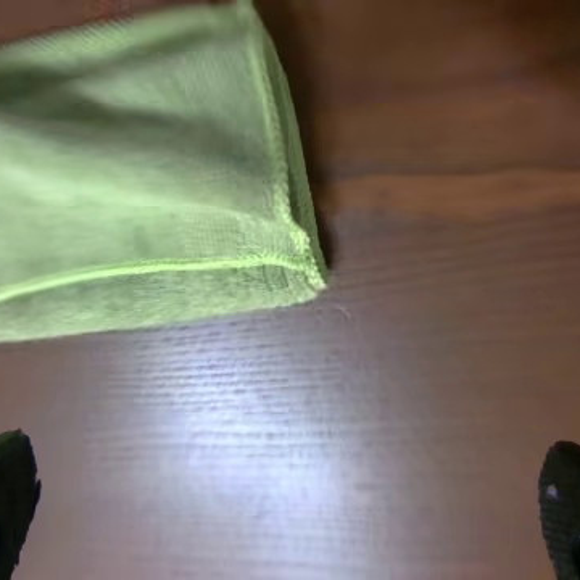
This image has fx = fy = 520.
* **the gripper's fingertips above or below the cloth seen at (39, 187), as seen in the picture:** below
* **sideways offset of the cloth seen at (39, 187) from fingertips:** left by 3.5 inches
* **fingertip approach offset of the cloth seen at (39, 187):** 4.6 inches
